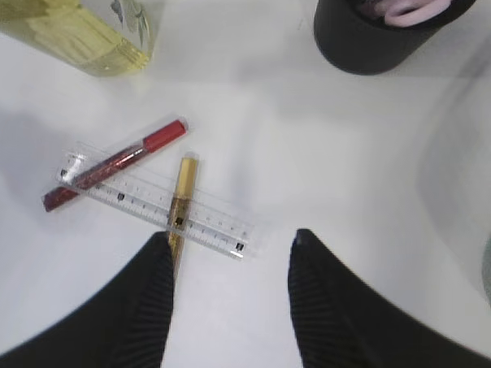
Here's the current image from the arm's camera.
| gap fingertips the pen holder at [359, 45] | 176 mm. |
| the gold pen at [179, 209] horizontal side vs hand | Left. |
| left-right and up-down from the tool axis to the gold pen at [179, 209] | 36 mm left, 92 mm down. |
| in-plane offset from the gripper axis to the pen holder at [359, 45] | 83 mm right, 35 mm up. |
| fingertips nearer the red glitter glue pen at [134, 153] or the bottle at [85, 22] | The bottle. |
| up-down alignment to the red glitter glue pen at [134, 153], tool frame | 54 mm down. |
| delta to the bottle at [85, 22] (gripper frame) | 79 mm left, 49 mm up, 143 mm forward. |
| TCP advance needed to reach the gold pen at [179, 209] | 167 mm. |
